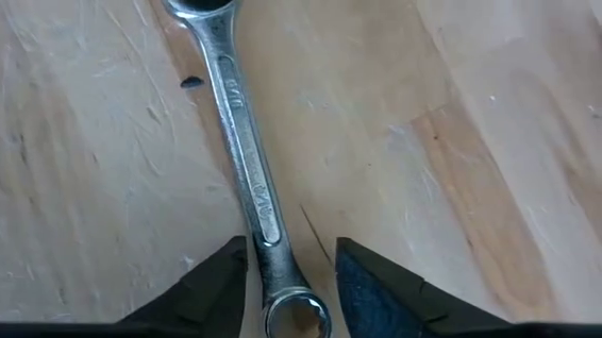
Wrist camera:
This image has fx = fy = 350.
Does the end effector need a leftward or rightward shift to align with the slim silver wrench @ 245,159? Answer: left
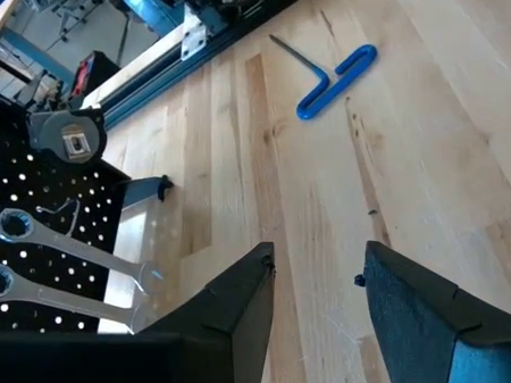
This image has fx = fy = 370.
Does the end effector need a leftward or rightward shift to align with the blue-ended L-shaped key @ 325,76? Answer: right
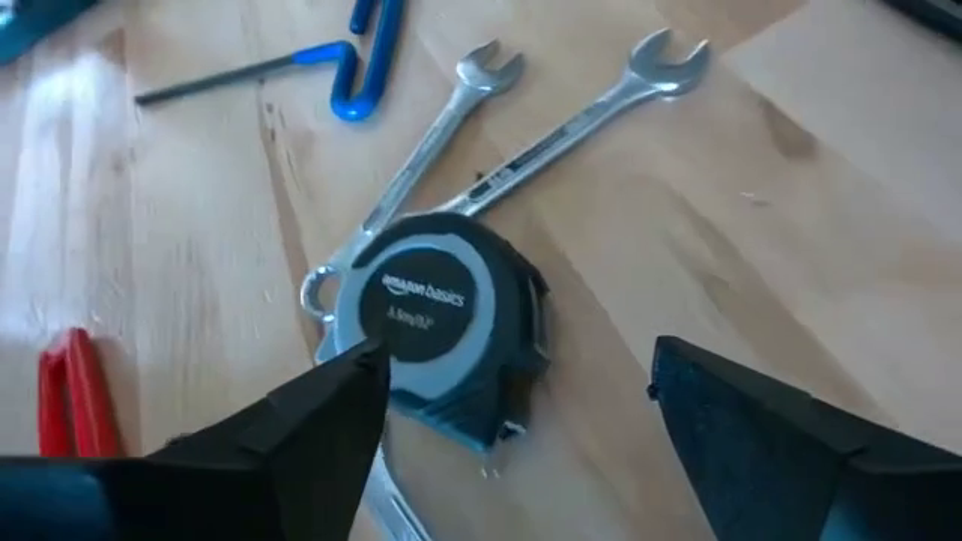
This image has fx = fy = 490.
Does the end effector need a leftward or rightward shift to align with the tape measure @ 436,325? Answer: left
